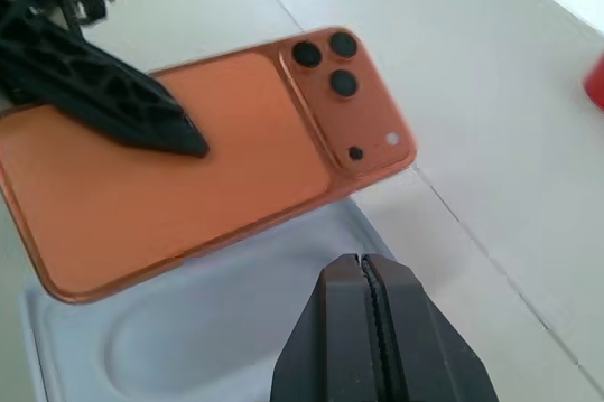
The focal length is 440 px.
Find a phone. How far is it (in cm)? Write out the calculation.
Location: (170, 184)
Edges: (14, 221), (377, 72)
Apparent size = √((377 - 14)² + (221 - 72)²) = 392 px
Real size ≈ 15.8 cm
Distance from the camera = focal length × real size / apparent size = 440 × 15.8 / 392 = 17.7 cm
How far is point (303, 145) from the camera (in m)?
0.18
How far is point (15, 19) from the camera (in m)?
0.15
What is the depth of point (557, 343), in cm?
24.9
